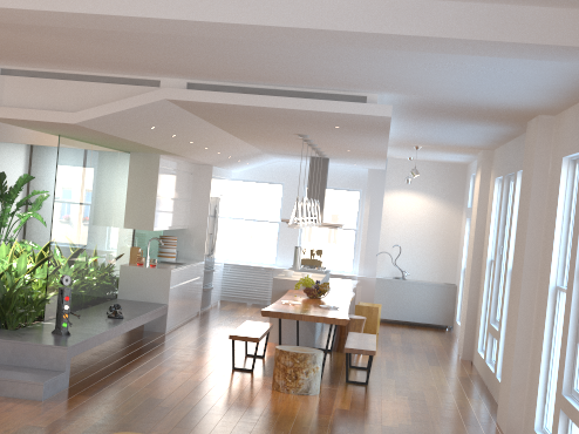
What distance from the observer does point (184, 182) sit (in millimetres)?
15017

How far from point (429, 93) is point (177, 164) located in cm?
696

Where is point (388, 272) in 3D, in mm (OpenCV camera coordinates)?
(1649, 934, 17507)

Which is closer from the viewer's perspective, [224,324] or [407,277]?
[224,324]

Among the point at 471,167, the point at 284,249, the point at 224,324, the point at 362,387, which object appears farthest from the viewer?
the point at 284,249

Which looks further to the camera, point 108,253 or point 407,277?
point 407,277

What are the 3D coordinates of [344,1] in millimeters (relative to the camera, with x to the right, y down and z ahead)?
(259, -1031, 5041)

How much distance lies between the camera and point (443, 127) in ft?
35.2

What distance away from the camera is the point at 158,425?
7887 mm

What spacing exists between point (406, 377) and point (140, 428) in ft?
14.9

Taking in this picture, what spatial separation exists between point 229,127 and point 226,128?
21cm

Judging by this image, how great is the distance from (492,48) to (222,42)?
179 cm

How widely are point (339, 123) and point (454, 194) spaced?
27.9ft

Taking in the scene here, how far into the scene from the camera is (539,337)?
8387 mm

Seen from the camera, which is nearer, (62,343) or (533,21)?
(533,21)

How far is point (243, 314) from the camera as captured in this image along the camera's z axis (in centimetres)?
1624

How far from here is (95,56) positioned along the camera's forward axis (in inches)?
294

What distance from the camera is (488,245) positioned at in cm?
1294

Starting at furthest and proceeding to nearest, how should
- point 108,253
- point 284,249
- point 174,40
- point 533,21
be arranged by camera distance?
1. point 284,249
2. point 108,253
3. point 174,40
4. point 533,21

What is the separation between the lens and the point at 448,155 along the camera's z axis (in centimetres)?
1527

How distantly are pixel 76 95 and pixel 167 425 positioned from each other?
2785mm

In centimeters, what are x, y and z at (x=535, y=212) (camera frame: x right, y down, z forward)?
(204, -3, 880)

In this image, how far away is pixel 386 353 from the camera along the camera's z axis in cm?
1336
